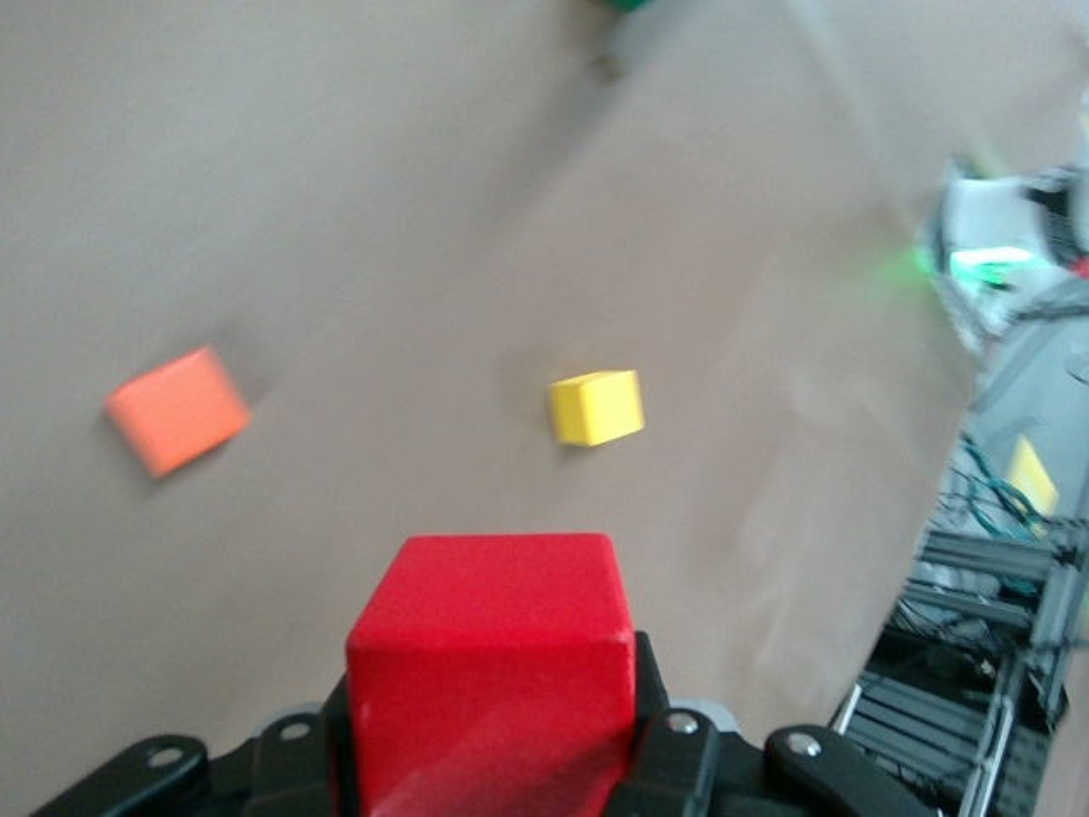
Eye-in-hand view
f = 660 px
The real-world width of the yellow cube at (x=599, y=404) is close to 2.9 inches.
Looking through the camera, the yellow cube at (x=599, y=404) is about 20.8 inches away.
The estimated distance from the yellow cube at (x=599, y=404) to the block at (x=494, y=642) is 16.7 inches.
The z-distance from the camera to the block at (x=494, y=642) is 4.3 inches.
